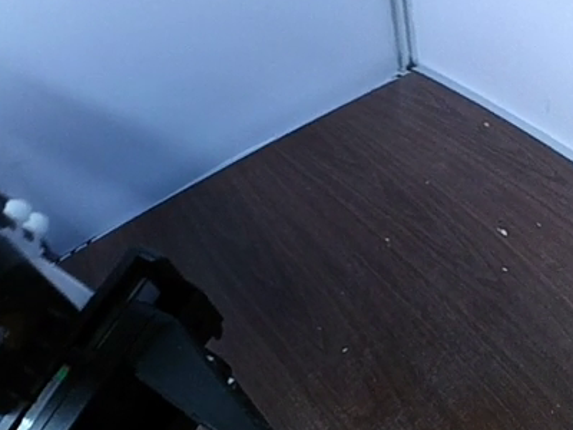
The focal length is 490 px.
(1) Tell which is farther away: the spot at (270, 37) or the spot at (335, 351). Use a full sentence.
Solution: Ranking the spot at (270, 37) and the spot at (335, 351) by depth, the farther comes out as the spot at (270, 37).
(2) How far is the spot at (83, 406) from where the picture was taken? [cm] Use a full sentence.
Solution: The spot at (83, 406) has a depth from the camera of 13 cm.
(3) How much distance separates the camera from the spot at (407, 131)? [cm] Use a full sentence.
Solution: The depth of the spot at (407, 131) is 71 cm.
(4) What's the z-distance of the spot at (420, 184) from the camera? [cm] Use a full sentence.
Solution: The scene depth at the spot at (420, 184) is 62 cm.
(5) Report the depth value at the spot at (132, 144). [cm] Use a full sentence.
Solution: From the viewpoint of this photo, the spot at (132, 144) is 70 cm away.
